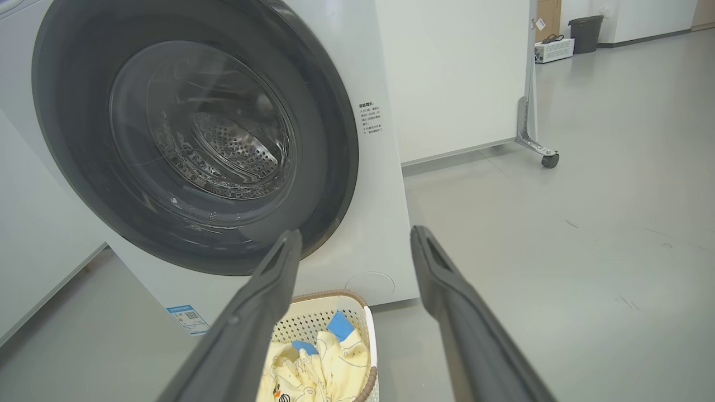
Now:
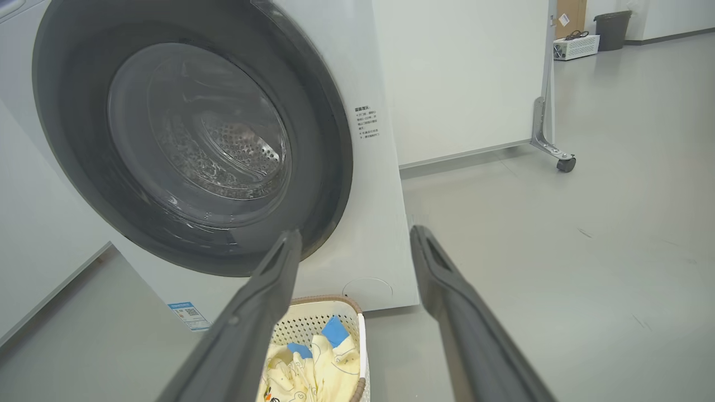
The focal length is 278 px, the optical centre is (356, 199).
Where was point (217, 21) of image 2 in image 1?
[225, 19]
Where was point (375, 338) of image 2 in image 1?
[381, 330]
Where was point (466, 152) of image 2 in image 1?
[455, 151]
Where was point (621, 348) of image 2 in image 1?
[613, 328]
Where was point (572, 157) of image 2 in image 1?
[555, 153]
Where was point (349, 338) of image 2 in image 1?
[355, 332]
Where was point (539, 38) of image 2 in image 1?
[521, 40]
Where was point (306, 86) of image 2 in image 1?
[313, 83]
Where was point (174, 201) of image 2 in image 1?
[175, 201]
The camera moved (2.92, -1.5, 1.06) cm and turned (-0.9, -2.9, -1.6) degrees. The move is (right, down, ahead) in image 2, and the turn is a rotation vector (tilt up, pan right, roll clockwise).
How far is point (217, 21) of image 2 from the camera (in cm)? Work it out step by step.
Same point in image 1: (225, 19)
Lens distortion: small
Without the rotation = (225, 19) rotated by (0.9, 2.9, 1.6) degrees = (246, 13)
Shift in x = 246 − 217 = 29 px
Pixels from centre = 246 − 356 = -110 px
Depth = (focal length × move right − pixels from centre × move ahead) / shift = (278 × 2.92 − (-110) × 1.06) / 29 = (811.76 − (-116.6)) / 29 = 928.36 / 29 = 32.0 cm
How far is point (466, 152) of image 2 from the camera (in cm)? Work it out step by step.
Same point in image 1: (455, 151)
Lens distortion: small
Without the rotation = (455, 151) rotated by (0.9, 2.9, 1.6) degrees = (473, 149)
Shift in x = 473 − 466 = 7 px, too small to triangulate
Estimated depth ≈ 108.7 cm
